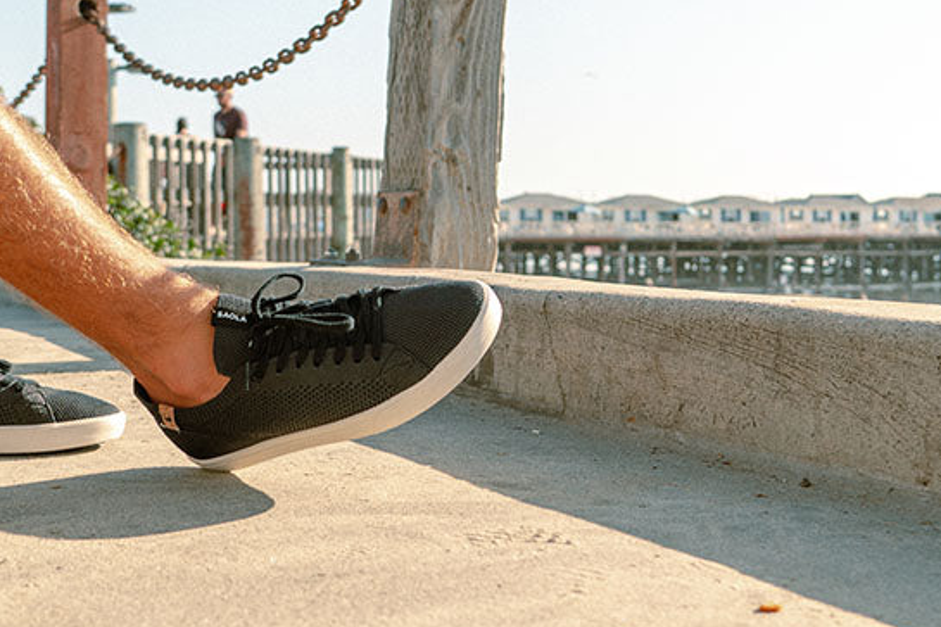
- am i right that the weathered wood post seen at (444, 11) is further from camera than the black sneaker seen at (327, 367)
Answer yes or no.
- yes
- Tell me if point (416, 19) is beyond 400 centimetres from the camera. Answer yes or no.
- no
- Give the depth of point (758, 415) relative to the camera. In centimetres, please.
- 132.6 centimetres
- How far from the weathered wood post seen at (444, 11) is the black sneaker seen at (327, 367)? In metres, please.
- 1.050 metres
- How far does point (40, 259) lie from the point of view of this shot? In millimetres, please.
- 1087 millimetres
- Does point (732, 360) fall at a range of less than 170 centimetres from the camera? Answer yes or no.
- yes
